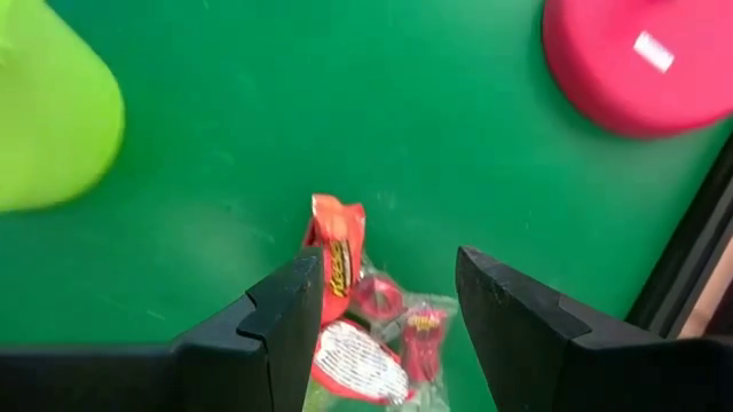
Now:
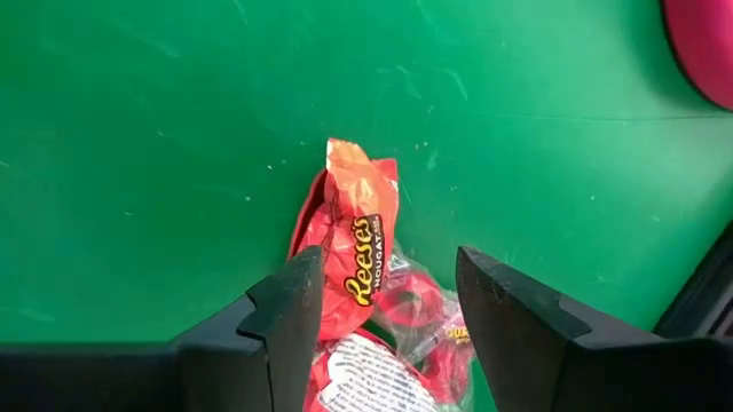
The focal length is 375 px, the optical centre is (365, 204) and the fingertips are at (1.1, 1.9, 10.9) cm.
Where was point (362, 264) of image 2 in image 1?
[336, 269]
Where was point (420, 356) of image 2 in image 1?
[389, 337]
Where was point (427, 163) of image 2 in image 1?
[389, 204]
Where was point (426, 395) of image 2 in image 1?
[397, 367]
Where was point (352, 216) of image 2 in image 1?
[329, 242]
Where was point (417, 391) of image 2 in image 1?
[389, 363]
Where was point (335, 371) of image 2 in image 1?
[325, 341]
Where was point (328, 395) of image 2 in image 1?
[319, 356]
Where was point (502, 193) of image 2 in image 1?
[449, 220]
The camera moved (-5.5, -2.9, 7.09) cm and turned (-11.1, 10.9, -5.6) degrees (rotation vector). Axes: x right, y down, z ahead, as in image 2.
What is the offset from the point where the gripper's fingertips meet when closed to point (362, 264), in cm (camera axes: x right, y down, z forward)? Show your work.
In image 1: (336, 269)
Lens distortion: small
Corrected for the turn = (336, 269) rotated by (11.1, -10.9, 5.6) degrees = (260, 190)
Disparity in x = 260 - 362 = -102 px
Pixels from centre = 260 - 365 = -105 px
Depth = (focal length * move right - pixels from centre * move ahead) / disparity = (375 * (-5.5) - (-105) * 7.09) / (-102) = (-2062.5 - (-744.45)) / (-102) = -1318.05 / (-102) = 12.9 cm
Right of the camera = (x - centre x) * depth / focal length = (362 - 365) * 12.9 / 375 = -0.1 cm
Down from the camera = (y - centre y) * depth / focal length = (264 - 204) * 12.9 / 375 = 2.1 cm
From the fingertips = (right, down, depth) - fingertips = (-0.1, 2.1, 12.9) - (1.1, 1.9, 10.9) = (-1.2, 0.2, 2.0) cm
Between the fingers? no
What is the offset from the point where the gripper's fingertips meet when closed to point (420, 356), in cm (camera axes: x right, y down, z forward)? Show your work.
In image 1: (389, 337)
Lens distortion: small
Corrected for the turn = (389, 337) rotated by (11.1, -10.9, 5.6) degrees = (309, 258)
Disparity in x = 309 - 420 = -111 px
Pixels from centre = 309 - 365 = -56 px
Depth = (focal length * move right - pixels from centre * move ahead) / disparity = (375 * (-5.5) - (-56) * 7.09) / (-111) = (-2062.5 - (-397.04)) / (-111) = -1665.46 / (-111) = 15.0 cm
Right of the camera = (x - centre x) * depth / focal length = (420 - 365) * 15.0 / 375 = 2.2 cm
Down from the camera = (y - centre y) * depth / focal length = (356 - 204) * 15.0 / 375 = 6.1 cm
From the fingertips = (right, down, depth) - fingertips = (2.2, 6.1, 15.0) - (1.1, 1.9, 10.9) = (1.1, 4.2, 4.1) cm
Between the fingers? no
